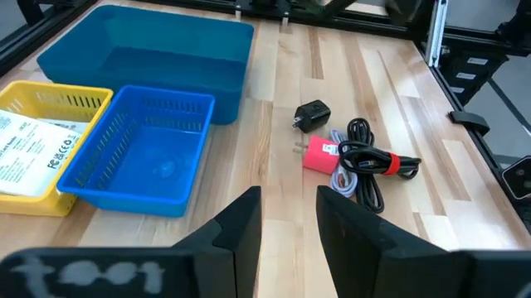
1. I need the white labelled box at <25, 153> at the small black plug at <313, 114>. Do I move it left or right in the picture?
right
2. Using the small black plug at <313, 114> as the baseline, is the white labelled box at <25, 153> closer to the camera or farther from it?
closer
